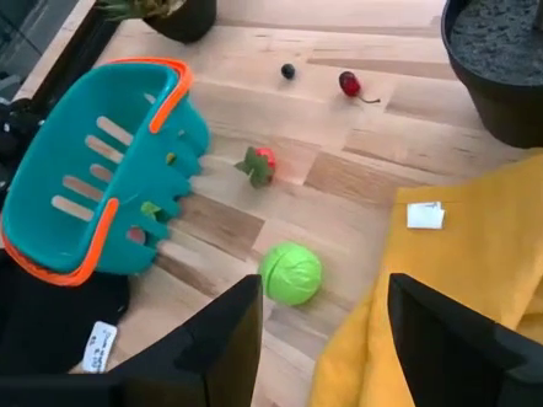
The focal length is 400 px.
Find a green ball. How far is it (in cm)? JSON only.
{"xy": [291, 268], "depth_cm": 30.5}
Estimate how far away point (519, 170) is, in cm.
26.1
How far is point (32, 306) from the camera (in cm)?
45.0
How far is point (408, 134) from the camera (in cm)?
35.1
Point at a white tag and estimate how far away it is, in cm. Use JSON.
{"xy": [425, 213], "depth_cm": 29.6}
